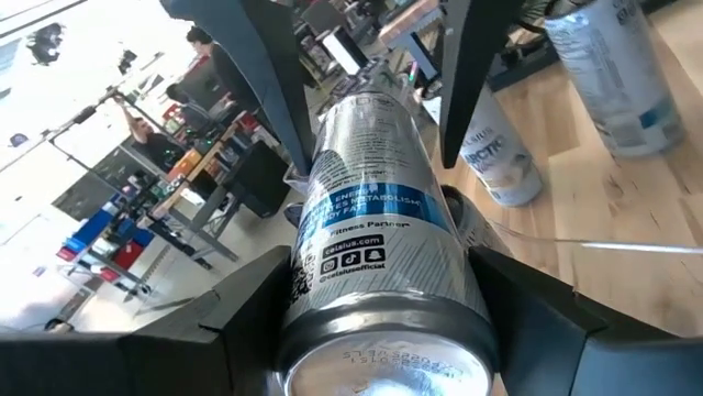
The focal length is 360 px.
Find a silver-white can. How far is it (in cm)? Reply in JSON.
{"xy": [497, 155], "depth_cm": 33.6}
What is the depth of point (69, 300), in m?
3.741
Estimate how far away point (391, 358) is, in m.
0.068
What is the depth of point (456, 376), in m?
0.073
